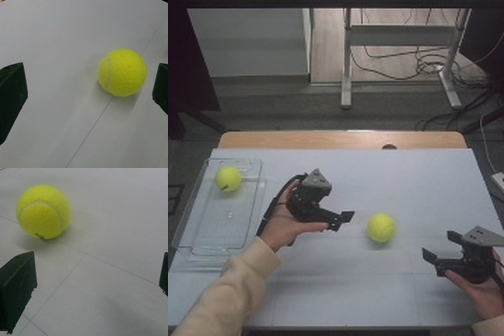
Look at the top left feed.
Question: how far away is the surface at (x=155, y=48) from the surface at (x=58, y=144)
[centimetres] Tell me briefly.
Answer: Estimated: 25.6 cm.

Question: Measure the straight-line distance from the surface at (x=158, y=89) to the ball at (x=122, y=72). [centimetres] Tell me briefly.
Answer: Somewhere around 9.3 cm.

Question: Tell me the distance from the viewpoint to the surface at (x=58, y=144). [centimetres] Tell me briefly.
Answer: About 18.8 cm.

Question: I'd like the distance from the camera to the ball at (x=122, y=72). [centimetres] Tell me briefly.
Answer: Estimated at 18.7 cm.

